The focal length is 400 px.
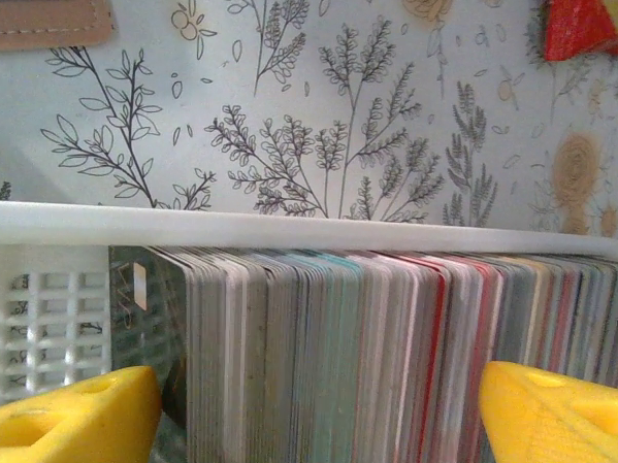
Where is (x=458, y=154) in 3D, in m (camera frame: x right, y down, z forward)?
(0.069, -0.035, 0.183)

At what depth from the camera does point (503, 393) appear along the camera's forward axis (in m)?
0.082

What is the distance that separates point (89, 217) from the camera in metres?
0.084

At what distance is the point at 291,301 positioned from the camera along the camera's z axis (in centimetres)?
9.0

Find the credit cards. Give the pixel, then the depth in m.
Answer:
[375,356], 0.105 m

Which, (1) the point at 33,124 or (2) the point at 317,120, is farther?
(2) the point at 317,120

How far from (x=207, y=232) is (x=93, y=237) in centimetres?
2.4

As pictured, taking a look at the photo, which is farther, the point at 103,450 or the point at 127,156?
the point at 127,156

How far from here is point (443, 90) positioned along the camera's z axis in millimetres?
172

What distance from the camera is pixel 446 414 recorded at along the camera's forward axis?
0.122 m

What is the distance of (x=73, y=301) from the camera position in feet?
0.391

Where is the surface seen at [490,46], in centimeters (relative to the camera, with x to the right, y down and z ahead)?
(8.3, -8.4, 18.1)

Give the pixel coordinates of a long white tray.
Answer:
(293, 230)

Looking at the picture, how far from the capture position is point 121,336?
0.116 m

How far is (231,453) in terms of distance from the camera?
0.089m

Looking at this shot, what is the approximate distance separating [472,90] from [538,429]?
15.1 cm

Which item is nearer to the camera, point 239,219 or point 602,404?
point 602,404

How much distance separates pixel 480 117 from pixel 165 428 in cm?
17.6

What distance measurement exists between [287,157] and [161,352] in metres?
0.080
